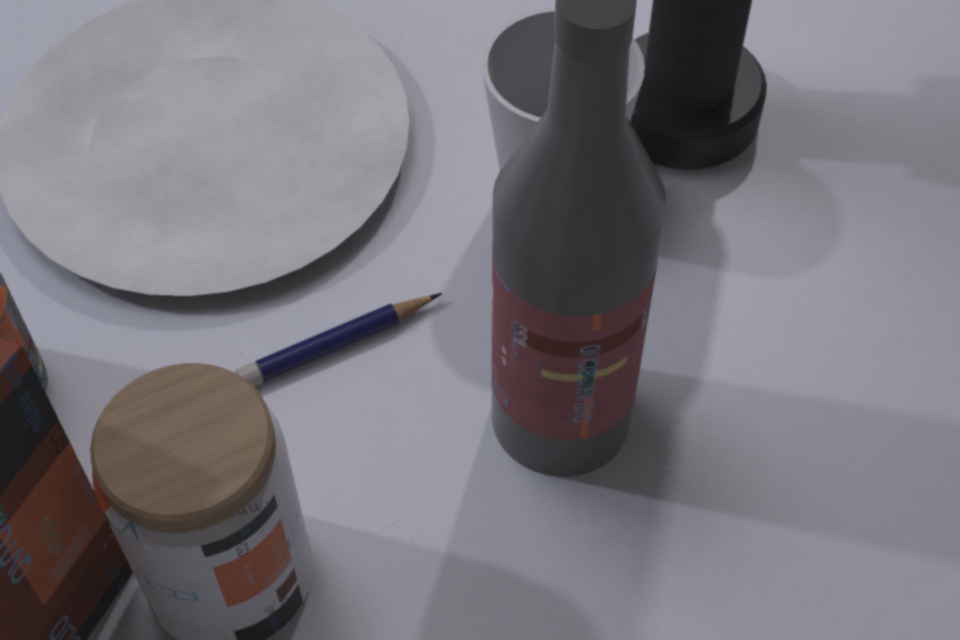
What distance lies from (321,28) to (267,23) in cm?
3.7

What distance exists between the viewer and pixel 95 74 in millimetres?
903

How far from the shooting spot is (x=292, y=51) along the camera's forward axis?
3.005 ft

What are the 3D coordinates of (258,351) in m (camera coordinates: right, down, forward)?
(-0.124, 0.018, 0.796)

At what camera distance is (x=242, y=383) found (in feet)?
2.023

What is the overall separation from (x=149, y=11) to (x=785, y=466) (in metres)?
0.503

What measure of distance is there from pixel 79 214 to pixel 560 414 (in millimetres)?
329

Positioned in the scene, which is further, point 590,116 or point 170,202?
point 170,202

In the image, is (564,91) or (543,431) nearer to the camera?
(564,91)

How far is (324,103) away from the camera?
0.894 m

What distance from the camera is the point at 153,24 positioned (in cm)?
92.5

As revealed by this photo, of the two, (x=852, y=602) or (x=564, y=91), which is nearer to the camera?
(x=564, y=91)

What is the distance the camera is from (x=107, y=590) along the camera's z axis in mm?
700

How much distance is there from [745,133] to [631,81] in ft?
0.352

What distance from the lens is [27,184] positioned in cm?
84.8

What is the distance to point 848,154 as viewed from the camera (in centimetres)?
87.6

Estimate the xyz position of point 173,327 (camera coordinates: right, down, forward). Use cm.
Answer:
(-17.4, 0.4, 80.5)

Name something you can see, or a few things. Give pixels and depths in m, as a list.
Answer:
- bottle (574, 256): 0.594 m
- jar (203, 502): 0.584 m
